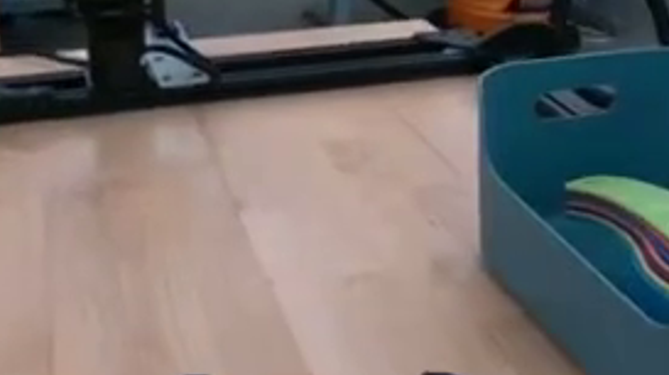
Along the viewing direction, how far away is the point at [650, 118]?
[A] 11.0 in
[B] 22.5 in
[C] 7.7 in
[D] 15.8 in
B
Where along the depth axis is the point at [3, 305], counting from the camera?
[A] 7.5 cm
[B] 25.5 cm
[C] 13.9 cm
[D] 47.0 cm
D
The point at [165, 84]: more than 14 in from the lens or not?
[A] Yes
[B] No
A
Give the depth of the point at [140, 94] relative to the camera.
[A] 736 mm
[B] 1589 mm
A
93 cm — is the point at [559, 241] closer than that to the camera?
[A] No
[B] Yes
B
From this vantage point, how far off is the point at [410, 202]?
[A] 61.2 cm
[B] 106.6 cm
A
